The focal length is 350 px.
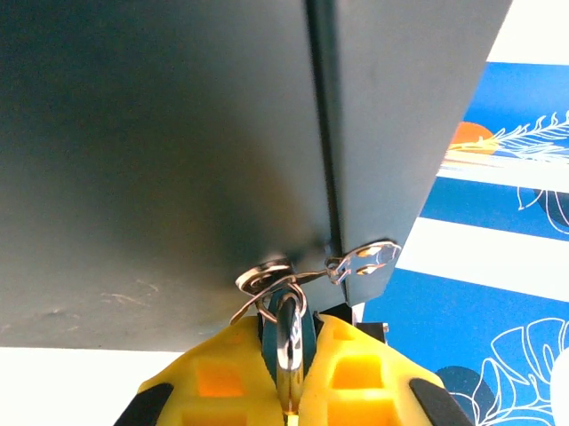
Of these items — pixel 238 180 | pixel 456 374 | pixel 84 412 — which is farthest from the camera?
pixel 456 374

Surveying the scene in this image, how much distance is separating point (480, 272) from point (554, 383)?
207 millimetres

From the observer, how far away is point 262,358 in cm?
7.2

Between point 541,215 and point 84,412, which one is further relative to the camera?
point 541,215

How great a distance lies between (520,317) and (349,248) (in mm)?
702

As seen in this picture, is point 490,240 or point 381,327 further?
point 490,240

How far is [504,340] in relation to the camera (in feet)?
2.02

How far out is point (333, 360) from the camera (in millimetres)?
70

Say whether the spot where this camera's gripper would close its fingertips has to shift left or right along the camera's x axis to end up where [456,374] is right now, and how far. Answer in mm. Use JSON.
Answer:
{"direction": "right", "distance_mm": 302}

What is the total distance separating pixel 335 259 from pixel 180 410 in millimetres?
48

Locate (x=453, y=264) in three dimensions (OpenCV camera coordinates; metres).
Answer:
(0.330, 0.101, 0.680)

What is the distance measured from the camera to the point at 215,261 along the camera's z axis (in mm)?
75

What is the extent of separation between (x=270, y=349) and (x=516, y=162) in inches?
30.99

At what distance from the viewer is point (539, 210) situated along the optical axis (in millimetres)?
682

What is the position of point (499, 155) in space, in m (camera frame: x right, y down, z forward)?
(0.427, -0.113, 0.691)

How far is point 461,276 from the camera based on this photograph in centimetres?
66.9

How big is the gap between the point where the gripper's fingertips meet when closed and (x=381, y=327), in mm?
137

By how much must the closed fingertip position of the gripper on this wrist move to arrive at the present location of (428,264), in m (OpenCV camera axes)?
(0.281, 0.069, 0.595)

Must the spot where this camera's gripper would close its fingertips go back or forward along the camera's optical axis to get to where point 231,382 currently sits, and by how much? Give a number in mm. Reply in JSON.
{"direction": "back", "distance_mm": 21}

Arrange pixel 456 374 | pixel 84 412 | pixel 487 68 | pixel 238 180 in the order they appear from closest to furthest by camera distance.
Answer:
pixel 238 180
pixel 84 412
pixel 487 68
pixel 456 374

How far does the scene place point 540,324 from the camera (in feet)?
2.02

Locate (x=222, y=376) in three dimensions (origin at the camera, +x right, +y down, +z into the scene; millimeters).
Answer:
(-13, 34, 72)

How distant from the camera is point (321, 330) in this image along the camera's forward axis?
8.3 centimetres

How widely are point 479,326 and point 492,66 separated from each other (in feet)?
1.46

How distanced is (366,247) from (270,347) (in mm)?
33

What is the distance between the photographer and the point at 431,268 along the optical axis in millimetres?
685

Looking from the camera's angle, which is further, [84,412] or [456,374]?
[456,374]
